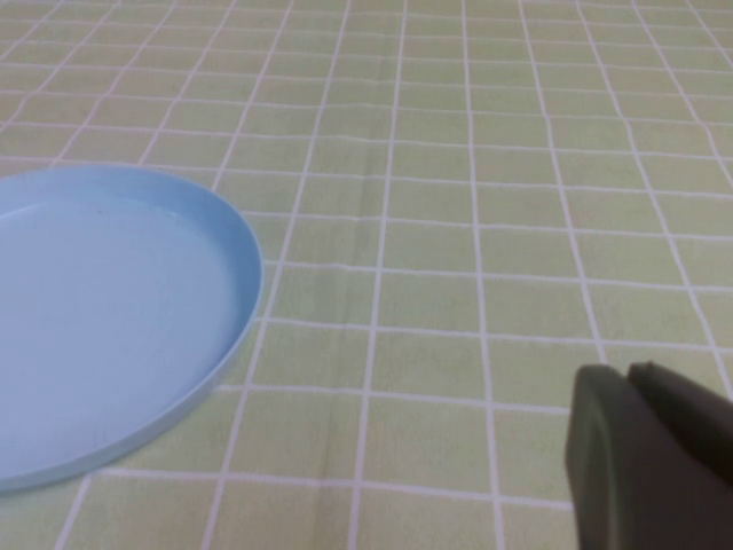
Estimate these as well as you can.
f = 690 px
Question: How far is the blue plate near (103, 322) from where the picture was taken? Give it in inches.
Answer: 12.5 in

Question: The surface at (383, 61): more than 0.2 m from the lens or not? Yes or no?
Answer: Yes

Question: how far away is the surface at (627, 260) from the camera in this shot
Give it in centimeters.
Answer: 35.7 cm

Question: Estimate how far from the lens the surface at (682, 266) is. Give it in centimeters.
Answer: 35.4 cm

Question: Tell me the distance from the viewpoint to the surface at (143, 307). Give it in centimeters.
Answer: 32.5 cm

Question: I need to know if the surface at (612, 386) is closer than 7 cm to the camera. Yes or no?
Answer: No

